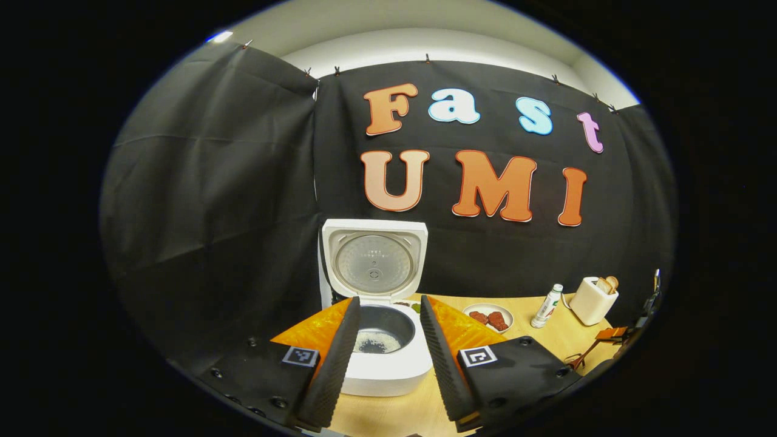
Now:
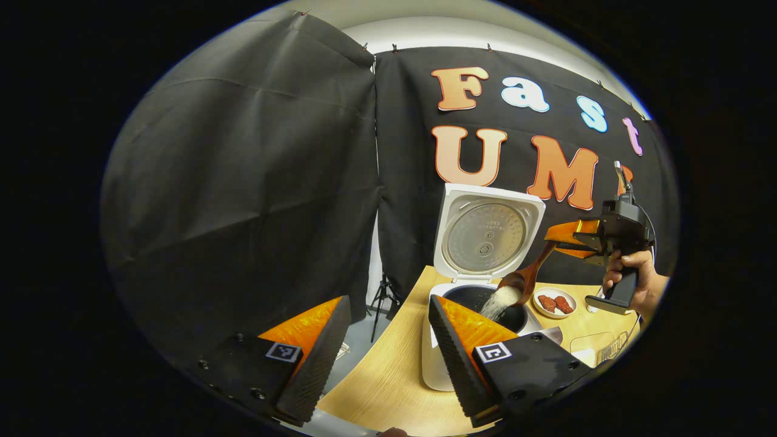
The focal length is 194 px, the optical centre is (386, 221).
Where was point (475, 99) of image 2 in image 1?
[401, 119]
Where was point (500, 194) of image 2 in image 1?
[373, 227]
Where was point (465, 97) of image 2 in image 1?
[392, 118]
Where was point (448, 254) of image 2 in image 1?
[342, 279]
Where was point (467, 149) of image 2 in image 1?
[392, 172]
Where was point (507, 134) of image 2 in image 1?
[430, 153]
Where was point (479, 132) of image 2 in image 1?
[403, 154]
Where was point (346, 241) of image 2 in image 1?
[287, 264]
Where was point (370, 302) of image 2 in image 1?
hidden
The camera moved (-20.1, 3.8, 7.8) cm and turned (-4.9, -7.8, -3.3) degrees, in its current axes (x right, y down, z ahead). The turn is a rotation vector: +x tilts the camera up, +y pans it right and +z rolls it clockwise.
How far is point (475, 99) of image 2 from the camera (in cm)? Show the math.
Same point in image 1: (401, 119)
Lens distortion: too large to triangulate
Depth by eye ≈ 67.1 cm
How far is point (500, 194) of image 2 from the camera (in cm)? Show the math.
Same point in image 1: (373, 227)
Lens distortion: too large to triangulate
Depth by eye ≈ 33.1 cm
